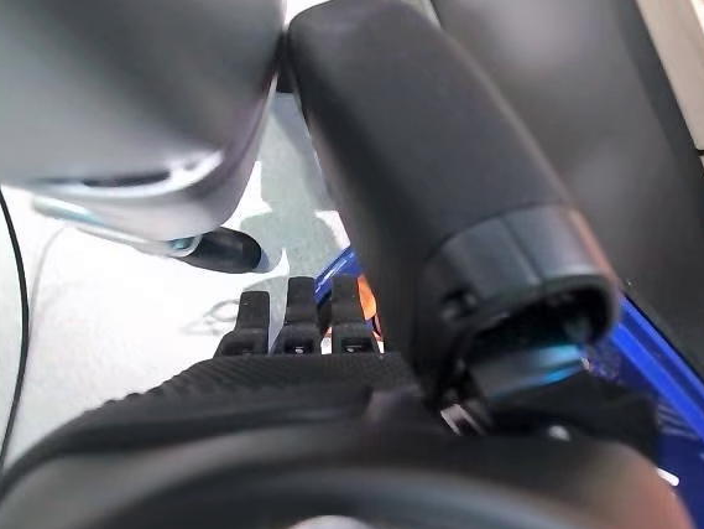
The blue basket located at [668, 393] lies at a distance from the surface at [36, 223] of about 0.786 meters.
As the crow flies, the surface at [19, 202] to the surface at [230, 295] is 0.331 meters.
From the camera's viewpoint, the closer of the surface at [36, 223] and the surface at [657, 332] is the surface at [657, 332].
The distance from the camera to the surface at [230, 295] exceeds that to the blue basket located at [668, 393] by 0.229 meters.
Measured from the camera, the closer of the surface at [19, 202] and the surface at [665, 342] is the surface at [665, 342].
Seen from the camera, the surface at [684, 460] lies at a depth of 0.389 meters.
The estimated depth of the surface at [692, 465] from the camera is 0.382 meters.
